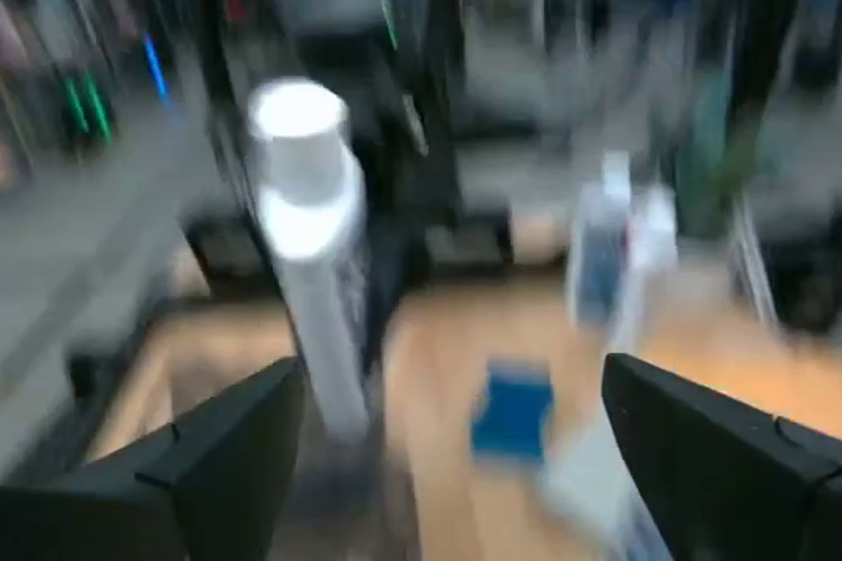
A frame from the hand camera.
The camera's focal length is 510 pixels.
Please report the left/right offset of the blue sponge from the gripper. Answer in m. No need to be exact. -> 0.10 m to the right.
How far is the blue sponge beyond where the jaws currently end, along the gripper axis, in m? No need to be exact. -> About 0.33 m.
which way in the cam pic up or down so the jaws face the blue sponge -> Down.
